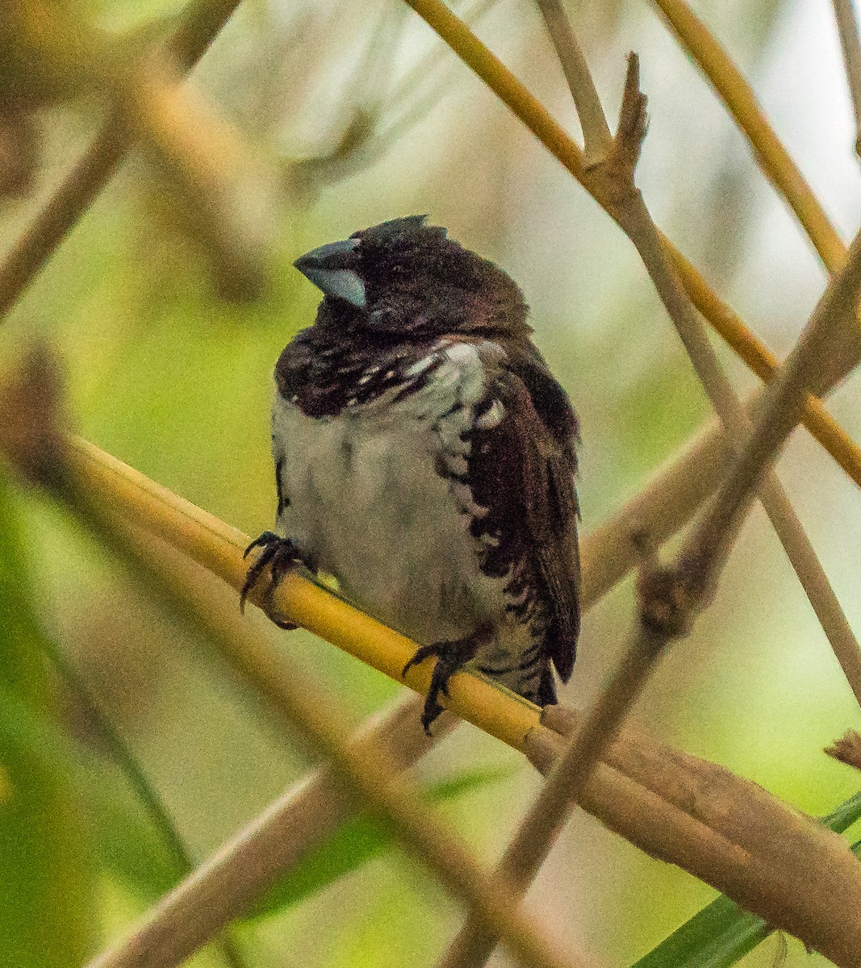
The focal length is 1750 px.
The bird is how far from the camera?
Approximately 28.1 cm
